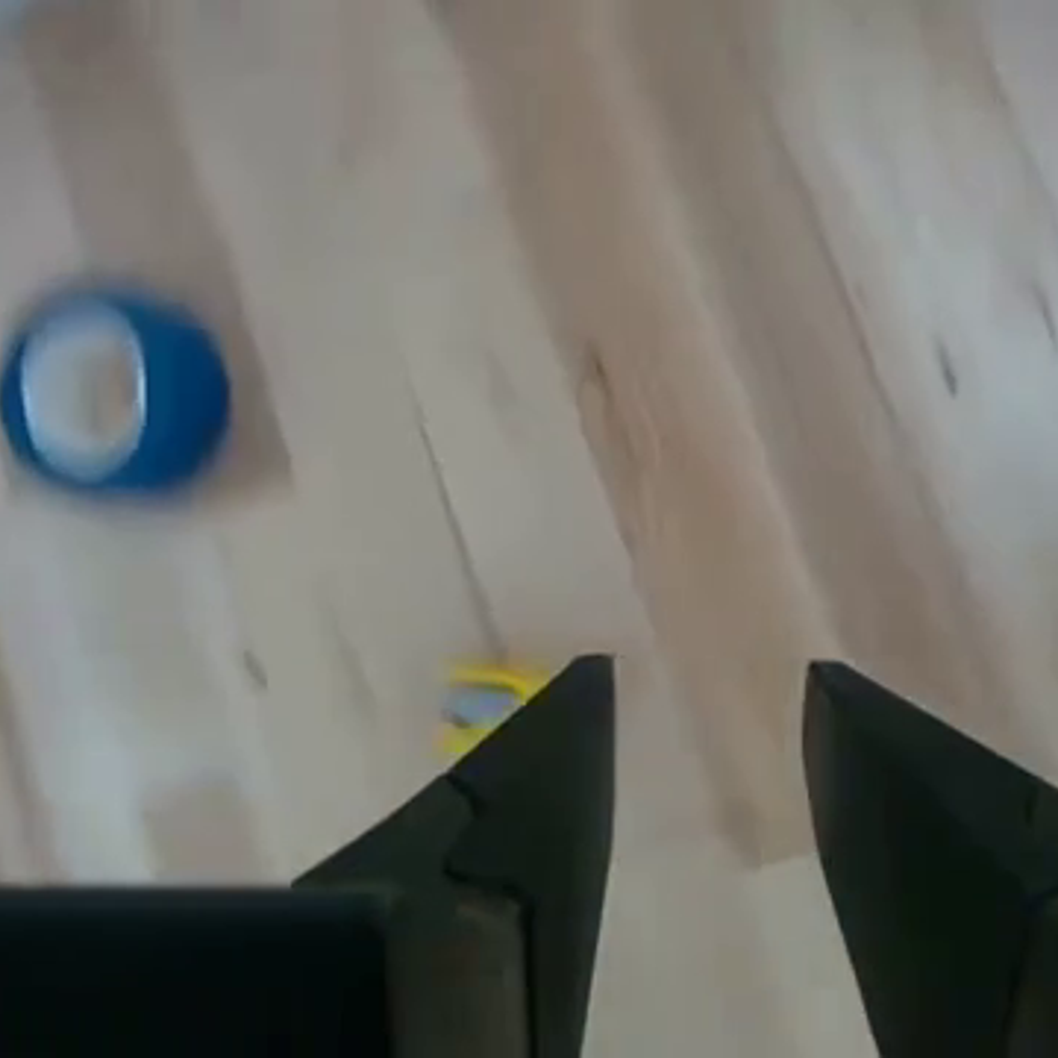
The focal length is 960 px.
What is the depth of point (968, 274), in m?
0.240
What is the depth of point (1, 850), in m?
0.310
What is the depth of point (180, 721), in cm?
29.4
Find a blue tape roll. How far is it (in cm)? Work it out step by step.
Pixel: (113, 389)
Edges: (114, 283), (114, 495)
Size in the image = 495 - 283 = 212 px
Physical size: about 6.2 cm
Distance = focal length * physical size / size in the image = 960 * 6.2 / 212 = 28.1 cm
